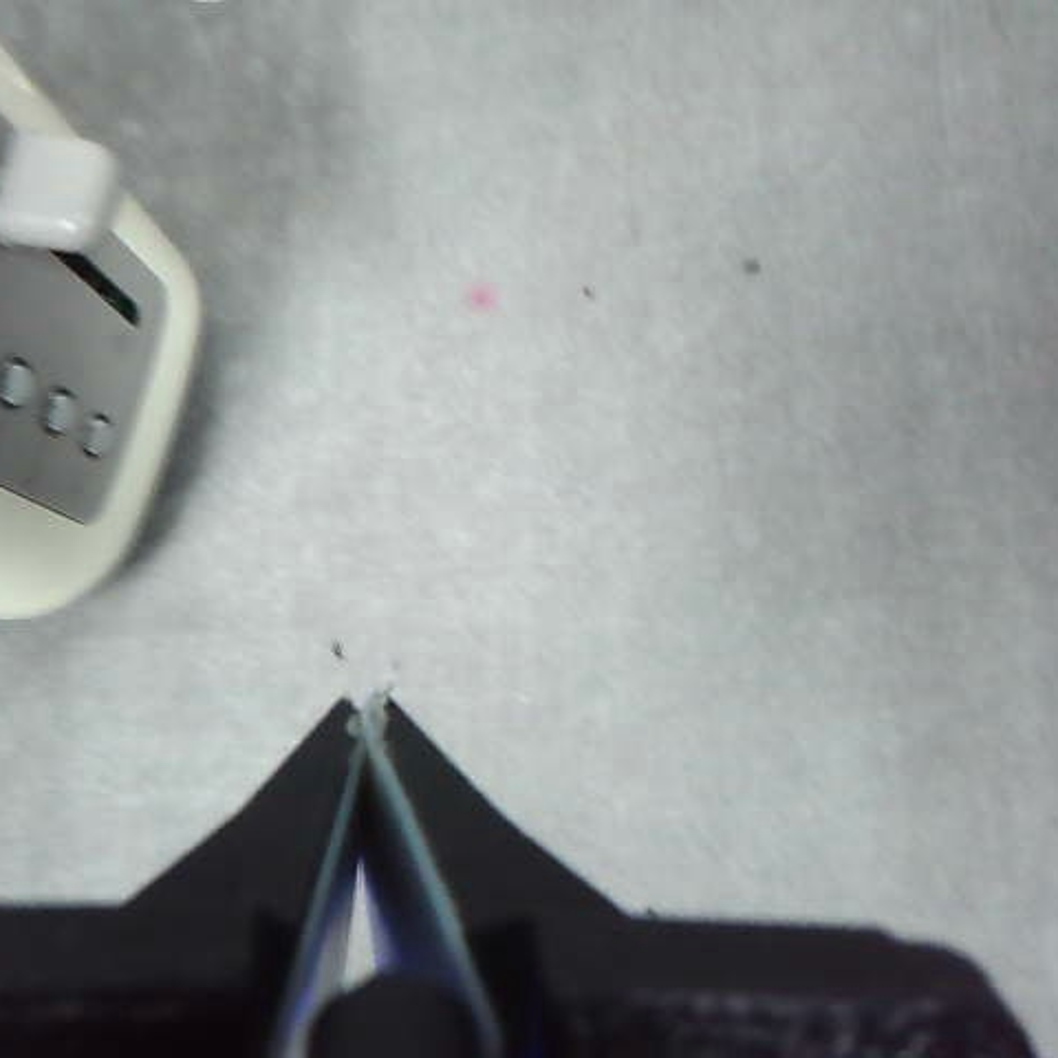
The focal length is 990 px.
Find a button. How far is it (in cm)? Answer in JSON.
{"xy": [54, 192], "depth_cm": 22.7}
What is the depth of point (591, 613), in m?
0.312
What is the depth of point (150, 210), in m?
0.392
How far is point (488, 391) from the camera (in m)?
0.339
